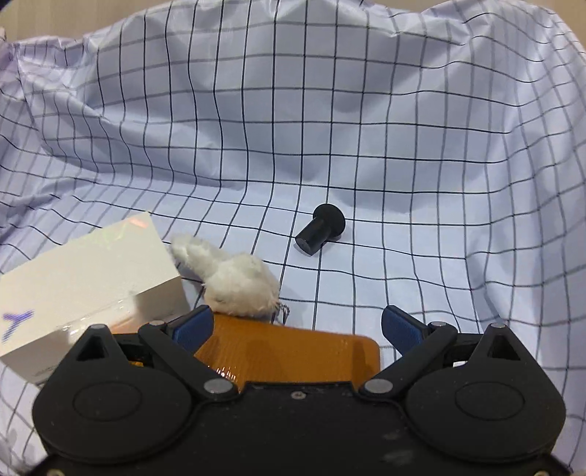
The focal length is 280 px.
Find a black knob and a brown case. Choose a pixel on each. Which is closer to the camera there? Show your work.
Black knob: pixel (321, 229), depth ≈ 28.2 cm
Brown case: pixel (293, 352), depth ≈ 18.4 cm
Compare the depths: 18.4 < 28.2
Closer: brown case
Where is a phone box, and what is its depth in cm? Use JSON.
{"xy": [84, 289], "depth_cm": 15.5}
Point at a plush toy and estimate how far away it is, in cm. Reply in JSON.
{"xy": [234, 278], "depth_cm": 19.0}
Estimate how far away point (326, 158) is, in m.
0.321
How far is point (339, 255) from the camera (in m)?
0.289
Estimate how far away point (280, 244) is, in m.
0.291
